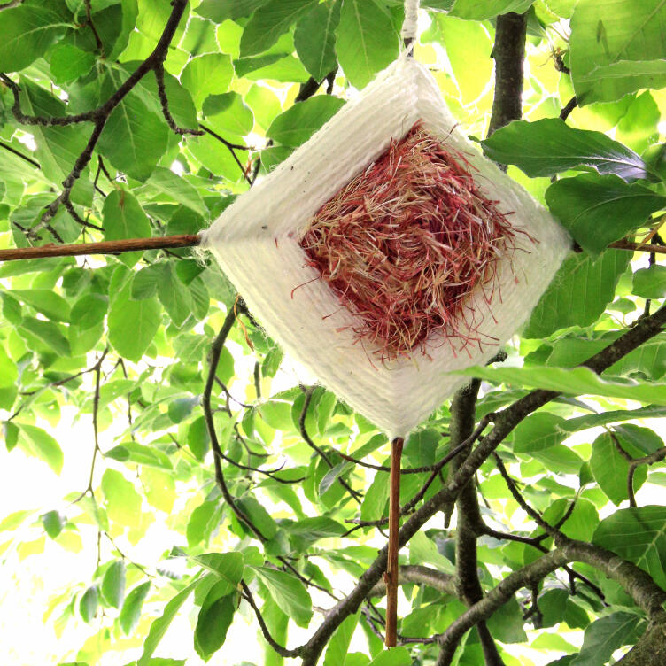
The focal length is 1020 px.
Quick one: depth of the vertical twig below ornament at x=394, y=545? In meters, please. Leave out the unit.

0.561

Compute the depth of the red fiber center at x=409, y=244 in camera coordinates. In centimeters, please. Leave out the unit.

60.2

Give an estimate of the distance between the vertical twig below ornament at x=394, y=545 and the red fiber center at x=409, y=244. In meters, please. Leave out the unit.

0.171

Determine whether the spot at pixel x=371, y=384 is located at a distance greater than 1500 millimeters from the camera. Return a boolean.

false

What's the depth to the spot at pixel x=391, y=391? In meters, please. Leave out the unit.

0.641

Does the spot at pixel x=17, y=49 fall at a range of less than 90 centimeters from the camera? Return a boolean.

true

